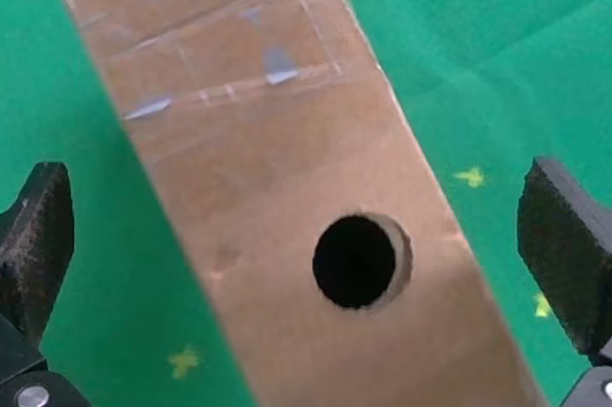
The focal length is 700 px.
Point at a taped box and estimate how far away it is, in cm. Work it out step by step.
Location: (330, 258)
Endpoints: (179, 239), (408, 127)
Span in the image = sqrt((408 - 179)**2 + (239 - 127)**2) = 255 px
Physical span ~ 5.0 cm
Depth = focal length * physical span / span in the image = 700 * 5.0 / 255 = 13.7 cm
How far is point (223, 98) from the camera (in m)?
0.136
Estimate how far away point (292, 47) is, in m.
0.137
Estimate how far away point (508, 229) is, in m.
0.400
